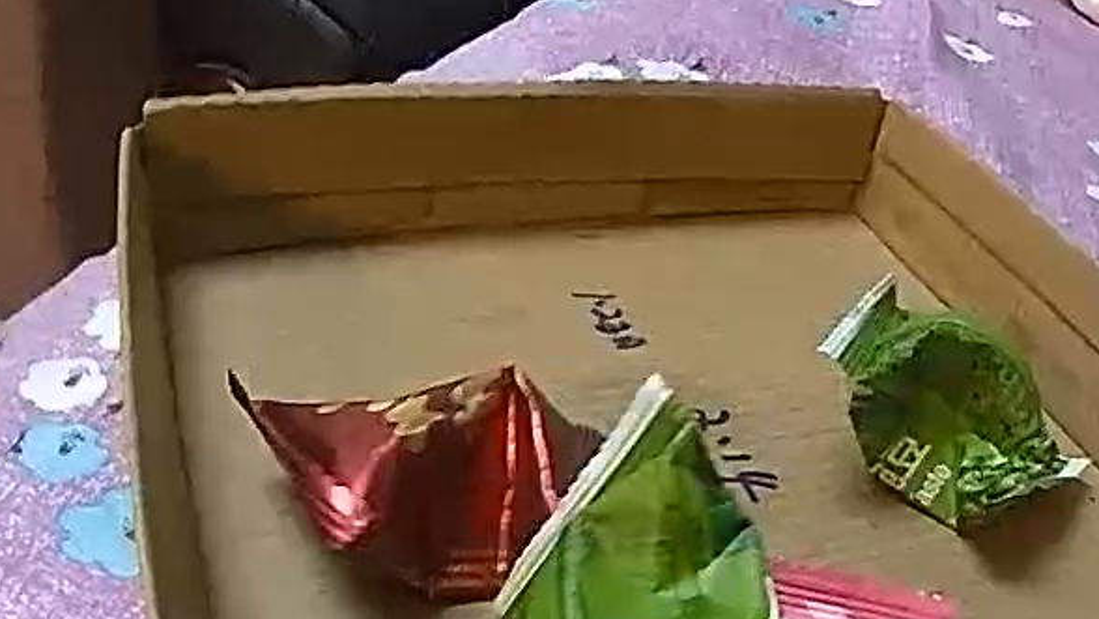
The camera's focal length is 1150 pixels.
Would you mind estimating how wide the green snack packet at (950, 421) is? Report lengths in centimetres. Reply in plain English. Somewhere near 3.7 cm.
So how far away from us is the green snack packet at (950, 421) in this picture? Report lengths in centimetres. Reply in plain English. I'd estimate 22.4 cm.
